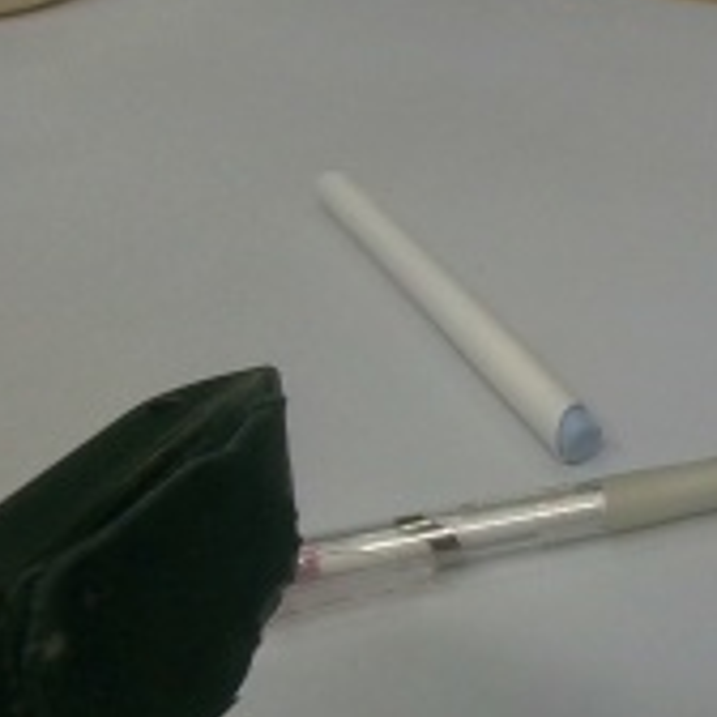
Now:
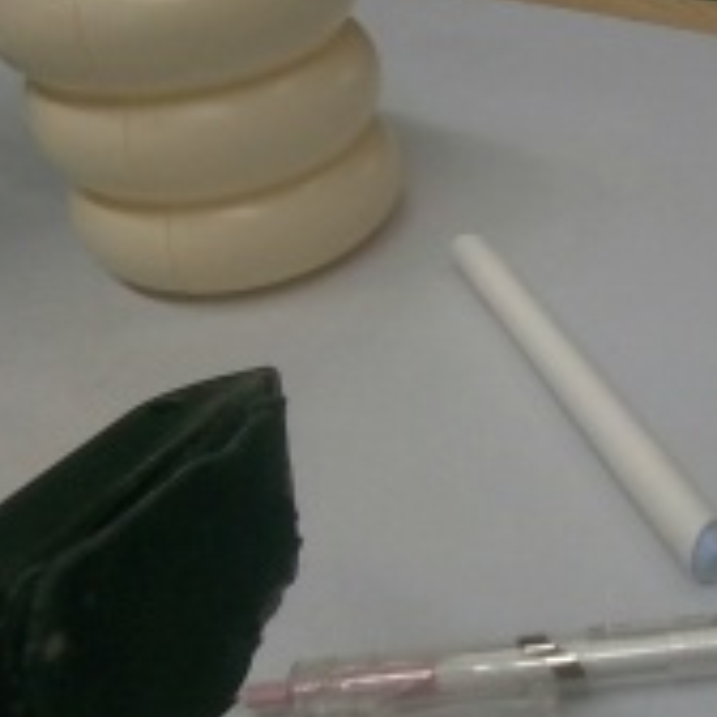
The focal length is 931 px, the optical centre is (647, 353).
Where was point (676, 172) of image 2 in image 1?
[536, 108]
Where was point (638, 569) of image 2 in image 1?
[509, 457]
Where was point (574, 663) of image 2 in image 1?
[449, 536]
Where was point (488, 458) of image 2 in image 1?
[362, 373]
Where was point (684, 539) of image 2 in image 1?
[548, 422]
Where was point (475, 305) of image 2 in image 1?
[343, 238]
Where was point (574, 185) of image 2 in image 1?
[436, 125]
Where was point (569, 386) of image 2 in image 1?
[436, 300]
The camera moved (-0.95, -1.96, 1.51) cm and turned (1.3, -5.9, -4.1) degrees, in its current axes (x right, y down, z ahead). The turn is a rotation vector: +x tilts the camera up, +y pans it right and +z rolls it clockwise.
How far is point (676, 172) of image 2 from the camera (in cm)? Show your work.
In image 1: (536, 108)
Lens distortion: small
With the camera's turn undone = (536, 108) rotated by (-1.3, 5.9, 4.1) degrees = (649, 128)
Parallax in y = 128 − 172 = -44 px
Pixels from centre = 128 − 353 = -225 px
Depth = (focal length × move down − pixels from centre × move ahead) ÷ parallax = (931 × (-1.96) − (-225) × 1.51) ÷ (-44) = (-1824.76 − (-339.75)) ÷ (-44) = -1485.01 ÷ (-44) = 33.8 cm
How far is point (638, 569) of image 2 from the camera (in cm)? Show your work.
In image 1: (509, 457)
Lens distortion: small
With the camera's turn undone = (509, 457) rotated by (-1.3, 5.9, 4.1) degrees = (598, 471)
Parallax in y = 471 − 569 = -98 px
Pixels from centre = 471 − 353 = 118 px
Depth = (focal length × move down − pixels from centre × move ahead) ÷ parallax = (931 × (-1.96) − 118 × 1.51) ÷ (-98) = (-1824.76 − 178.18) ÷ (-98) = -2002.94 ÷ (-98) = 20.4 cm
